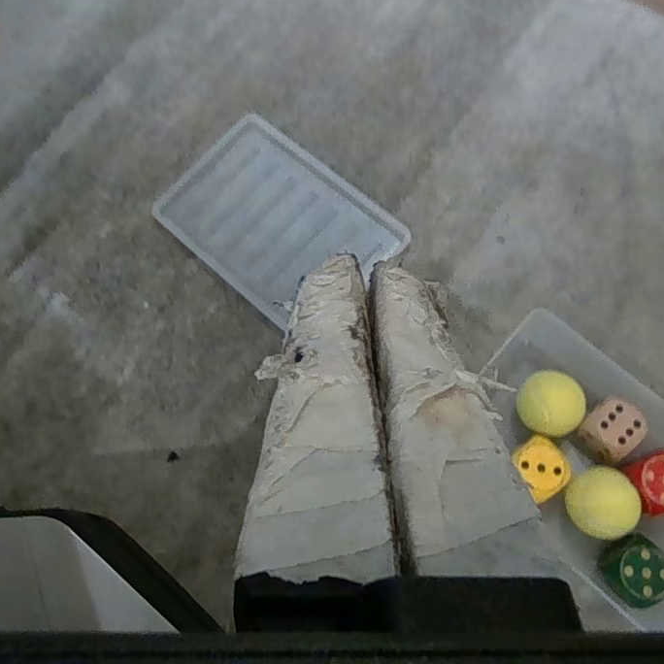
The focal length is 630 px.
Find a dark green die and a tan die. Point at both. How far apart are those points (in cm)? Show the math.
Dark green die: at (637, 570), depth ≈ 54.9 cm
Tan die: at (612, 429), depth ≈ 58.7 cm
Gap across the image ≈ 11.9 cm
Depth gap = 58.7 − 54.9 = 3.8 cm
Total distance = √(gap across the image² + depth gap²) = √(11.9² + 3.8²) = 12.5 cm
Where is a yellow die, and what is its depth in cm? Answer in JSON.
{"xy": [542, 469], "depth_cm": 58.4}
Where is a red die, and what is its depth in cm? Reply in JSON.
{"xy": [661, 481], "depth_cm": 56.9}
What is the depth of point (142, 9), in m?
0.863
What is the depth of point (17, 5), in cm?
89.0
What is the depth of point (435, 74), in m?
0.783
